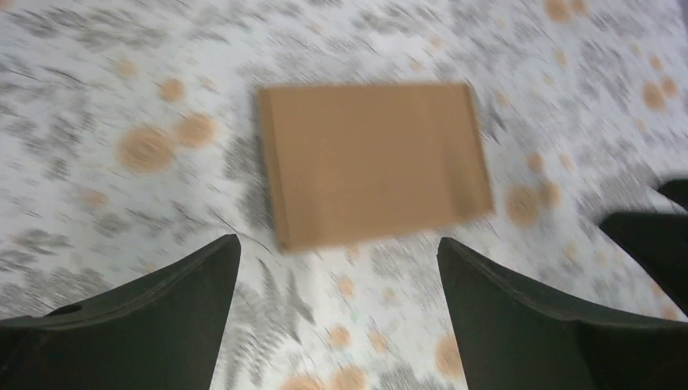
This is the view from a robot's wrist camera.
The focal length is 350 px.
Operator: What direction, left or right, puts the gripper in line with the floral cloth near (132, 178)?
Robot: Pretty sure it's left.
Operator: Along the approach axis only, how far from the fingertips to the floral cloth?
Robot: 10.4 centimetres ahead.
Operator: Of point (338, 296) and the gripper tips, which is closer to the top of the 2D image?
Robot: The gripper tips are nearer the top of the 2D image than point (338, 296).
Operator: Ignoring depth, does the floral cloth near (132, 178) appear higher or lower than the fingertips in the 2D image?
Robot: In the 2D image, the floral cloth near (132, 178) appears higher than the fingertips.
